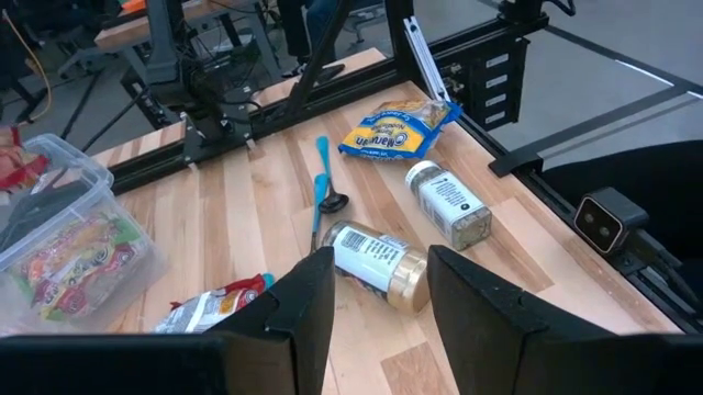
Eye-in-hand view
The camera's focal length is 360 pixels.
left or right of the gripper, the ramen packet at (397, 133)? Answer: right
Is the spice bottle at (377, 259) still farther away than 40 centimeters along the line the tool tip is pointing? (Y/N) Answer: N
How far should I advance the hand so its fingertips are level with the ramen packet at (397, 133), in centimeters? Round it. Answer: 38
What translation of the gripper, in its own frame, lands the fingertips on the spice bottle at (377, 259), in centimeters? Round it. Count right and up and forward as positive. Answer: 1, -11, 19
